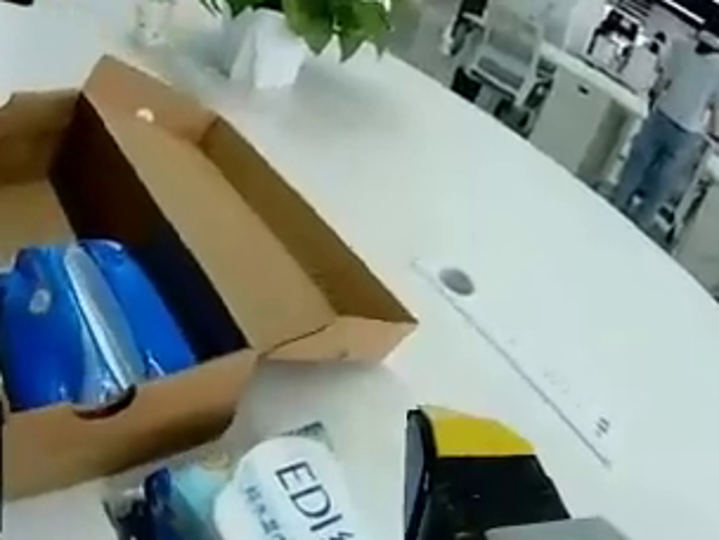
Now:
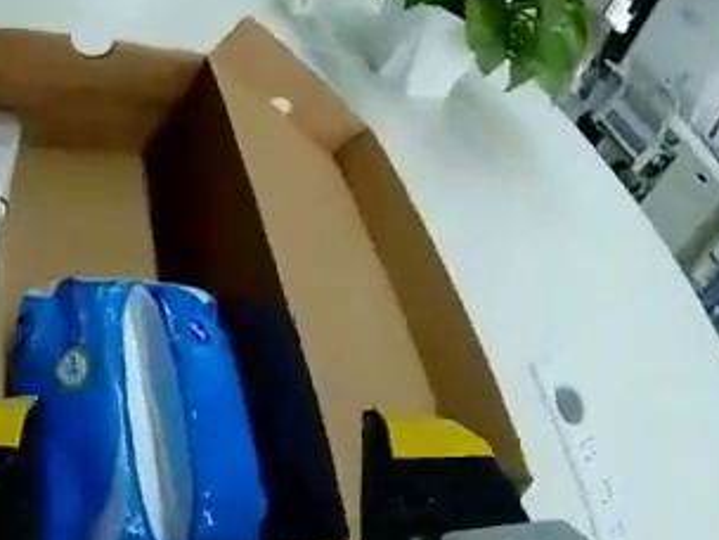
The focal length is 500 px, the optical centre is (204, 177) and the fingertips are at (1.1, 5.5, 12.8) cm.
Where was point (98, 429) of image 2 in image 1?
[66, 329]
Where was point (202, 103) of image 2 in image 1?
[86, 126]
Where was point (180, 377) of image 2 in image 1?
[113, 288]
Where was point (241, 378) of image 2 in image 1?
[154, 283]
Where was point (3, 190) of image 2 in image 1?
out of view
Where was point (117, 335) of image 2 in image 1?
[63, 272]
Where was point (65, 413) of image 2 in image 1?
[41, 329]
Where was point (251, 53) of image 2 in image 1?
[113, 81]
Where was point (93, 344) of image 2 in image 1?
[49, 282]
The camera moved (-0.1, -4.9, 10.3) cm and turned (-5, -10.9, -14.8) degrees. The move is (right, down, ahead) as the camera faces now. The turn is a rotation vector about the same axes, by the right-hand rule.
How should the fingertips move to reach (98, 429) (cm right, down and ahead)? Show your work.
In image 1: (66, 329)
Lens distortion: too large to triangulate
Estimated depth ≈ 16.3 cm
Right of the camera ≈ -3.9 cm
Down from the camera ≈ 9.2 cm
From the fingertips = (right, down, depth) − fingertips = (-3.9, 9.2, 16.3) − (1.1, 5.5, 12.8) = (-5.0, 3.7, 3.5) cm
Between the fingers? no
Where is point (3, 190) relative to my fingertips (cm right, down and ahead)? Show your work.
In image 1: out of view, so can't triangulate
Estimated depth ≈ 26.7 cm
Right of the camera ≈ -11.4 cm
Down from the camera ≈ 0.7 cm
From the fingertips = (right, down, depth) − fingertips = (-11.4, 0.7, 26.7) − (1.1, 5.5, 12.8) = (-12.5, -4.8, 13.9) cm
Between the fingers? no
